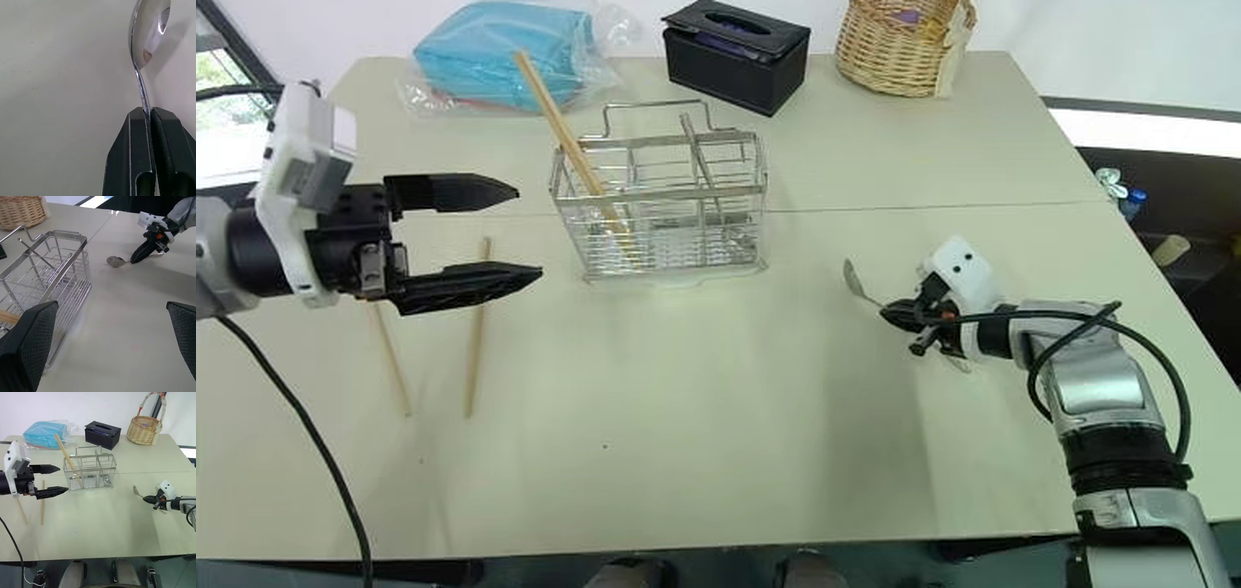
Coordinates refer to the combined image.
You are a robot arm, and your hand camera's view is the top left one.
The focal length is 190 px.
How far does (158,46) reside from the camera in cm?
11.6

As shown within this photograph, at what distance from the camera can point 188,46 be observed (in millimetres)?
115

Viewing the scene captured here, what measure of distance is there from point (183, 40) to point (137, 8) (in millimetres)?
39

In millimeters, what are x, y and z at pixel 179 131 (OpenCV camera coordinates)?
(29, 12, 68)

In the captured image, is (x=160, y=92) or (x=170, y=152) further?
(x=160, y=92)

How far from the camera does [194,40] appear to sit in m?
0.117

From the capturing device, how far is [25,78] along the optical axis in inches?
4.84

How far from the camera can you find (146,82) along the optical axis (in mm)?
107

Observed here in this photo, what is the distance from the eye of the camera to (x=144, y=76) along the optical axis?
0.109m

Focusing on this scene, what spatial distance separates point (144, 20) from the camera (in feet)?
0.328

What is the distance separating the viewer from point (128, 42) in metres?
0.112

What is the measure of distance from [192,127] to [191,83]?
2.6cm

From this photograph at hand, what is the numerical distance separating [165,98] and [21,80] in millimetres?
86

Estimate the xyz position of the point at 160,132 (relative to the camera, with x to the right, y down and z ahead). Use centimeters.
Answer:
(2.3, 1.3, 7.0)

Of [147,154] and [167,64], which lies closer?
[147,154]
